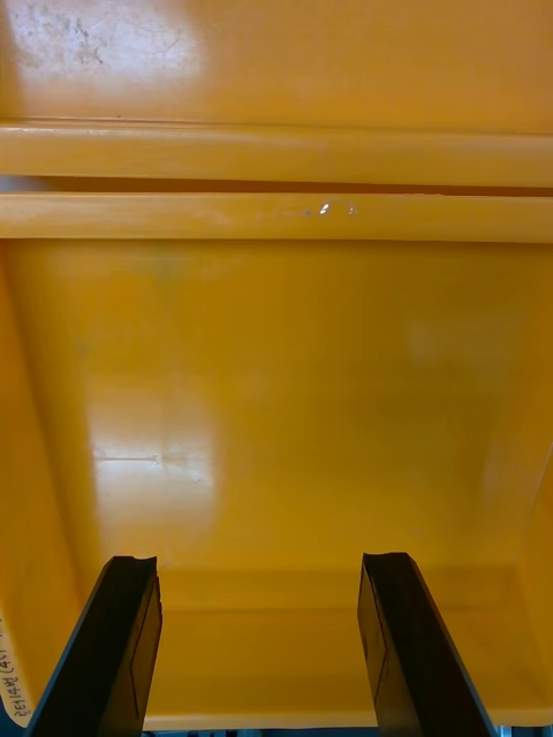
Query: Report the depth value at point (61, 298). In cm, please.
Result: Around 22 cm
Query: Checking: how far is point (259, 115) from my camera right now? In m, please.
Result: Around 0.19 m
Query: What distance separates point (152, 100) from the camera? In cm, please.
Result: Around 19 cm
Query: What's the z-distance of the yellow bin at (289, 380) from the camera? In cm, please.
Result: Around 25 cm
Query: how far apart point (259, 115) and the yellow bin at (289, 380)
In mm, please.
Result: Around 128 mm
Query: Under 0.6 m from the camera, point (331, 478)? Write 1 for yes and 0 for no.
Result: 1
